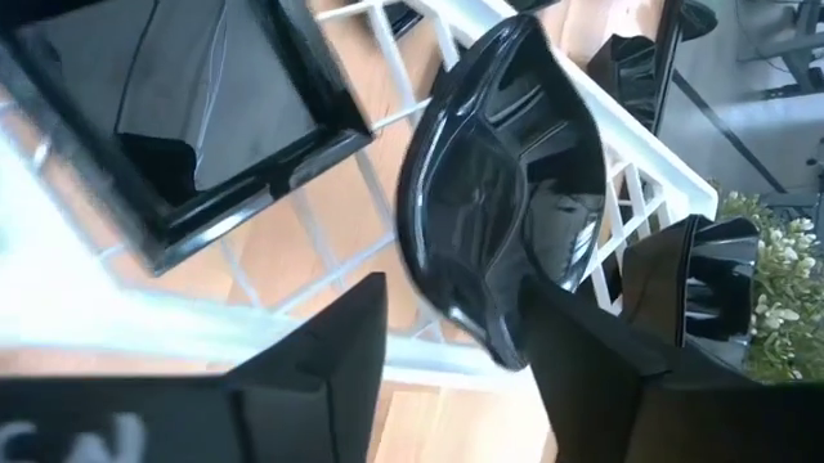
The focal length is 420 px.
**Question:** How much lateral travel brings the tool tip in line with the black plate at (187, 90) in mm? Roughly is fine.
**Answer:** Left 64 mm

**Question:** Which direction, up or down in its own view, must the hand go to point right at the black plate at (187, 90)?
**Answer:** Up

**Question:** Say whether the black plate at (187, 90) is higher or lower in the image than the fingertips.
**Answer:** Higher

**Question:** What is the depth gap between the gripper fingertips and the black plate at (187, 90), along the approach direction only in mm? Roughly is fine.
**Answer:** Approx. 8 mm

